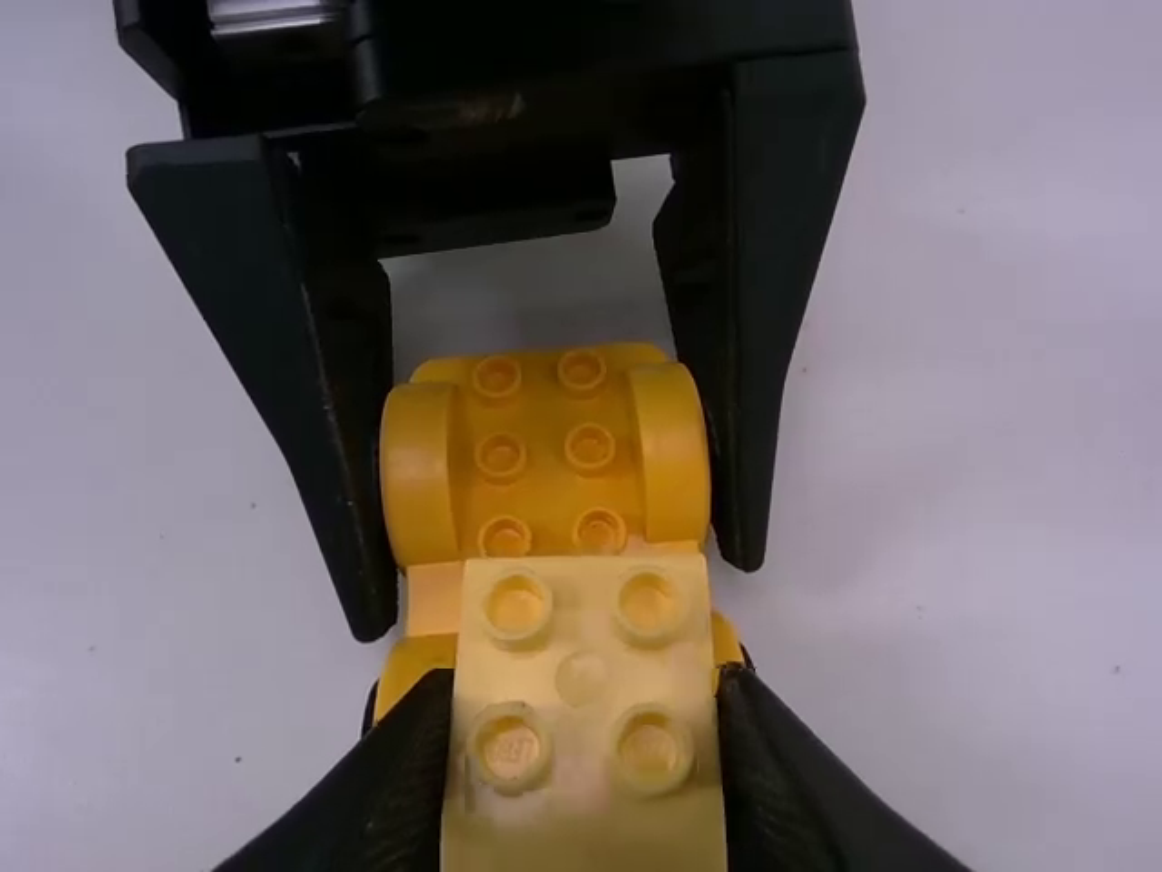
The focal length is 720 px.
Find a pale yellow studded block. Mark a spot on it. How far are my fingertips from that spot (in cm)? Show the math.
Where the fingertips would meet: pixel (588, 705), depth: about 9.5 cm
Pale yellow studded block: pixel (583, 771), depth: about 8.4 cm
Forward = object depth - fingertip depth = 8.4 - 9.5 = -1.1 cm
Right of the fingertips: about -0.1 cm
Down from the fingertips: about 0.4 cm
Straight-line distance = sqrt(forward^2 + right^2 + down^2) = sqrt((-1.1)^2 + (-0.1)^2 + 0.4^2) = 1.2 cm
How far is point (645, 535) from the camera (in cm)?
11.8
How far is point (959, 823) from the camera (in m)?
0.12
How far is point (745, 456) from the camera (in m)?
0.12
